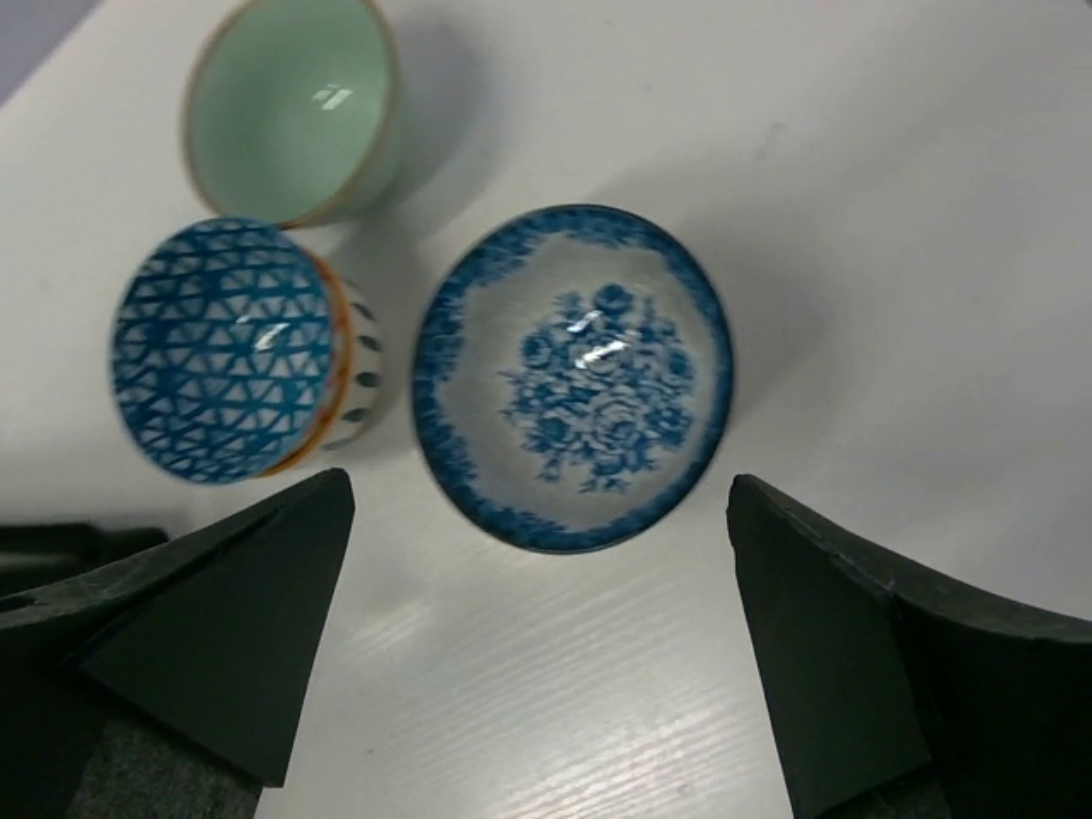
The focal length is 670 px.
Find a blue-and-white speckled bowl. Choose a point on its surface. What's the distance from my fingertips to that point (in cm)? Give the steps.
Where the fingertips would meet: pixel (535, 489), depth ≈ 14.9 cm
Blue-and-white speckled bowl: pixel (575, 376), depth ≈ 27.5 cm
Forward = object depth − fingertip depth = 27.5 − 14.9 = 12.6 cm
Right of the fingertips ≈ 1.2 cm
Down from the fingertips ≈ -3.1 cm
Total distance = √(forward² + right² + down²) = √(12.6² + 1.2² + (-3.1)²) = 13.0 cm
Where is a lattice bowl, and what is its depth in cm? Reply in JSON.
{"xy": [222, 347], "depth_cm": 33.8}
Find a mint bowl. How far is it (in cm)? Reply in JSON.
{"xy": [294, 106], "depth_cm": 34.1}
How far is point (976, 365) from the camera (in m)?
0.258
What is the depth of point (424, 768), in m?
0.320
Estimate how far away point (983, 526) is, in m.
0.253
